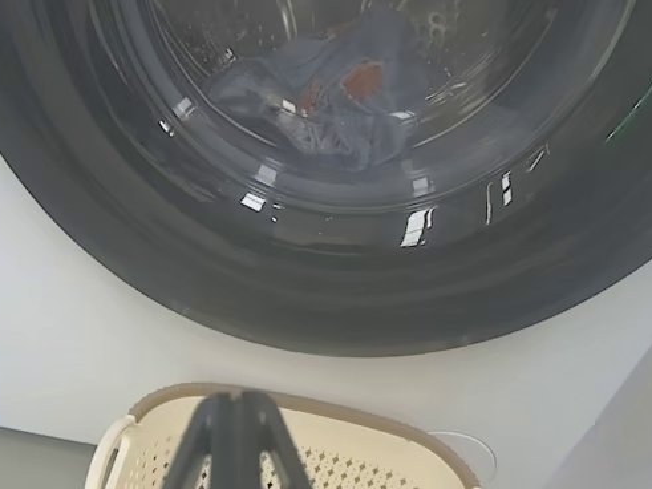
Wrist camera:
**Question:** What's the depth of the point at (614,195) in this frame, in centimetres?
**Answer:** 42

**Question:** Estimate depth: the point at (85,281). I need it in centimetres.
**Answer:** 50

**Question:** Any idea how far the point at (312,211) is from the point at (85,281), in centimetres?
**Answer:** 19

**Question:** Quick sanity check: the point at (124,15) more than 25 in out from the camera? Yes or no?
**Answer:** no

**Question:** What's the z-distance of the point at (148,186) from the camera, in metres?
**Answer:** 0.42

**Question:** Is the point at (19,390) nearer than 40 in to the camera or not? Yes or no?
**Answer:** yes

